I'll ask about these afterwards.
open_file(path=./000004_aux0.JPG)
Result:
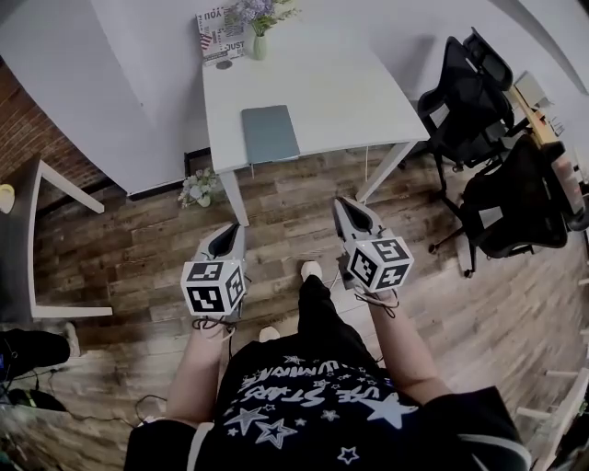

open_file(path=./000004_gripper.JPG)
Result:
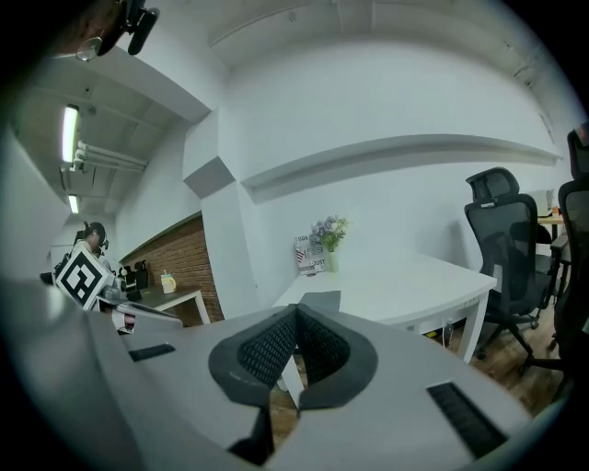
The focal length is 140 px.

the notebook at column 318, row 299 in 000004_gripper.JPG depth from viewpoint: 49.4 cm
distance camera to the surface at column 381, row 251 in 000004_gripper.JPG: 81.8 cm
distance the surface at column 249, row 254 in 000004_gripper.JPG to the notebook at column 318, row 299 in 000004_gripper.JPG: 55.6 cm
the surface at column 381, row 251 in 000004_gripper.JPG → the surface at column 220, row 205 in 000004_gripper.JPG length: 115.4 cm
